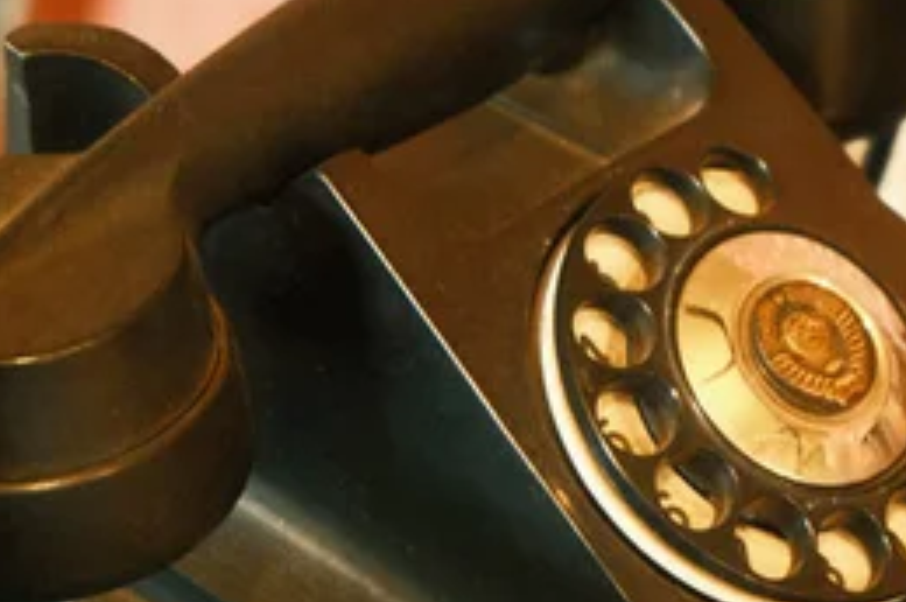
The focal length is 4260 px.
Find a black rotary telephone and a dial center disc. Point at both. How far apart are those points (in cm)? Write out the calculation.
Black rotary telephone: pixel (543, 442), depth ≈ 67.4 cm
Dial center disc: pixel (799, 358), depth ≈ 70.4 cm
Gap across the image ≈ 4.3 cm
Depth gap = 70.4 - 67.4 = 3.0 cm
Straight-line distance = √(gap across the image² + depth gap²) = √(4.3² + 3.0²) = 5.2 cm
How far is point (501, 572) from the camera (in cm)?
68.2
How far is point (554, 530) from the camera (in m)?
0.671
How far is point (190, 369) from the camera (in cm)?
64.5
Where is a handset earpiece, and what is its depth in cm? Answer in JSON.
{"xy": [92, 253], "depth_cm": 64.0}
